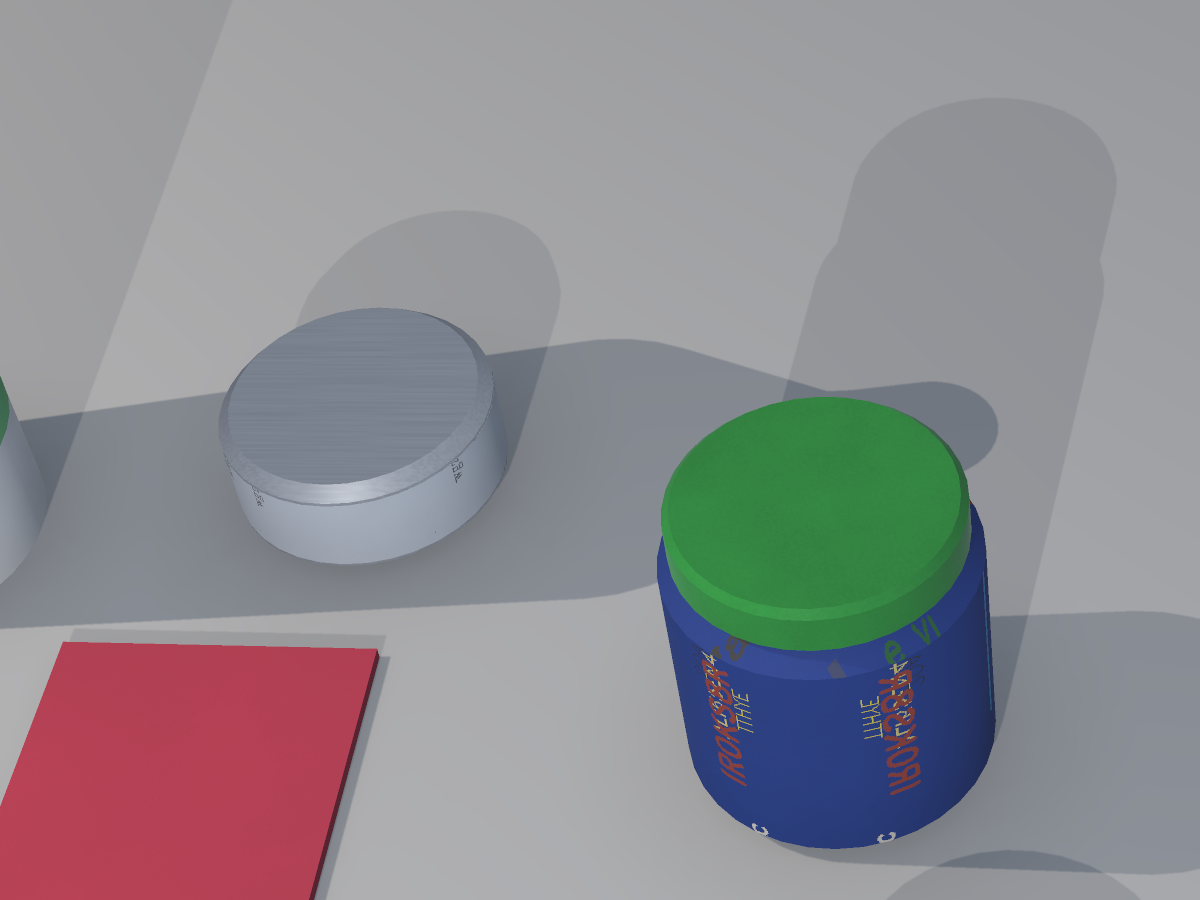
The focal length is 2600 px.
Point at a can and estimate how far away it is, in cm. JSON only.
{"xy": [364, 436], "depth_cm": 77.3}
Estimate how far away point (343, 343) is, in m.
0.804
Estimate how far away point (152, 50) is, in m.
0.994
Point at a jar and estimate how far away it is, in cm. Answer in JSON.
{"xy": [829, 621], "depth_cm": 62.1}
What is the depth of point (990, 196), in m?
0.864
